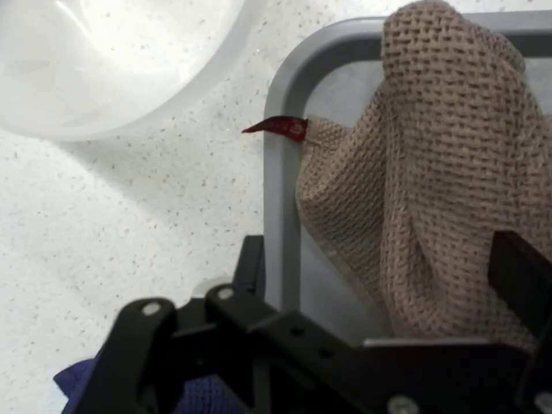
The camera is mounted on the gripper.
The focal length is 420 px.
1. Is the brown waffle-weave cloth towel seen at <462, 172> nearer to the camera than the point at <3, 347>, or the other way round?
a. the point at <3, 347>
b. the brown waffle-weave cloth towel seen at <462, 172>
b. the brown waffle-weave cloth towel seen at <462, 172>
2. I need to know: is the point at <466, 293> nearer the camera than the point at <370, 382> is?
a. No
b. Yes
a. No
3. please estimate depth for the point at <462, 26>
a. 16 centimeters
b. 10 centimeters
a. 16 centimeters
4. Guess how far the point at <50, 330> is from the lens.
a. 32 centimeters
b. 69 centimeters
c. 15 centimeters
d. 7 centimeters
a. 32 centimeters
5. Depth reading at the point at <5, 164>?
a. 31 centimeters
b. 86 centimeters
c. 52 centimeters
a. 31 centimeters
